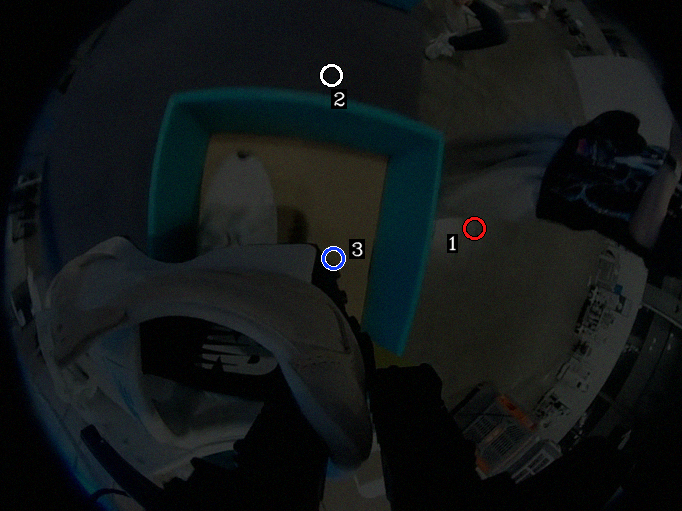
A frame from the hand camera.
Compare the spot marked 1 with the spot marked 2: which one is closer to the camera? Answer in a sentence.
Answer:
Between the spot marked 1 and the spot marked 2, the lens is nearest to the spot marked 2.
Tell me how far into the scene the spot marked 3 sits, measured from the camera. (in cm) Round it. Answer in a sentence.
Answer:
The picture puts the spot marked 3 at a depth of 35 centimeters.
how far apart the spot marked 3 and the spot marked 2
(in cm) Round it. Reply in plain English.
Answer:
Straight-line distance, the spot marked 3 to the spot marked 2: 31 centimeters.
